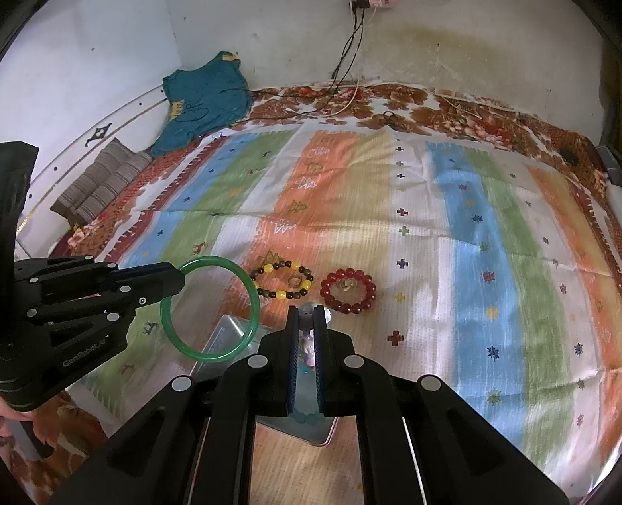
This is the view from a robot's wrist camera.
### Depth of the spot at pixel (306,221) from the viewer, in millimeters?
406

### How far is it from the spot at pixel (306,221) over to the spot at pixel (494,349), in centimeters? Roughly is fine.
35

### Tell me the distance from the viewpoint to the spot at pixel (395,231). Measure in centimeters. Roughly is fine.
36

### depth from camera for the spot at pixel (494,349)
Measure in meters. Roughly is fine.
0.23

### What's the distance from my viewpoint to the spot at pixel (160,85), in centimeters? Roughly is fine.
81

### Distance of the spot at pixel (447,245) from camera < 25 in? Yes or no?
Yes.

